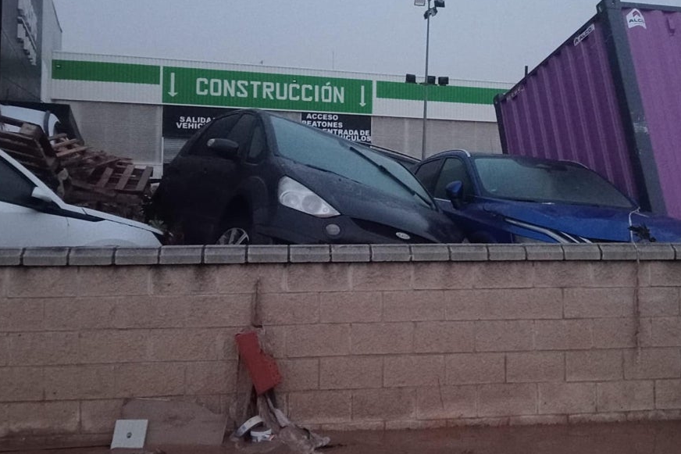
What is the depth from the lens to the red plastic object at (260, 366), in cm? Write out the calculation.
Edges: (243, 330), (271, 390)
Physical size across the line of sight ≈ 39.1 cm
Size in pixels = √((271 − 243)² + (390 − 330)²) = 66 px
Focal length ≈ 900 px
Distance from the camera = focal length × physical size ÷ size in pixels = 900 × 39.1 ÷ 66 = 533.2 cm
